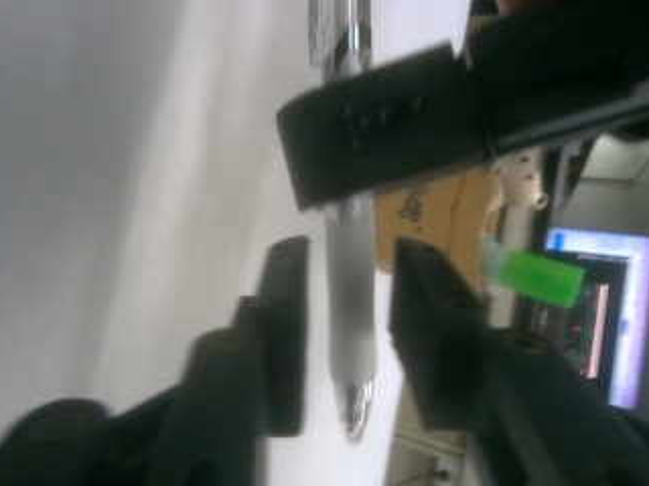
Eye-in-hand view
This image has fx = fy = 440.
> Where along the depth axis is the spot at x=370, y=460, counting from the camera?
About 40.9 cm
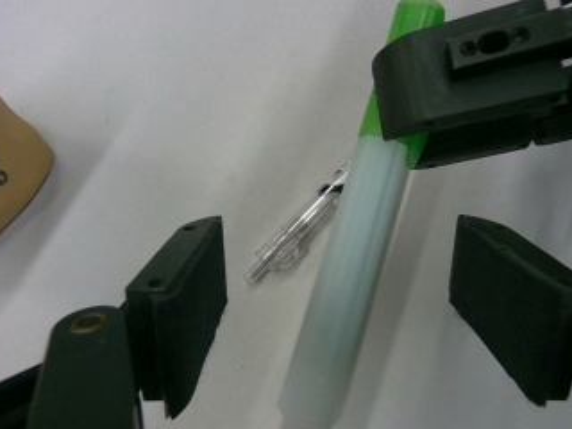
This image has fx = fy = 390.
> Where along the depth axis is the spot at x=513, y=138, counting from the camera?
About 11.0 cm
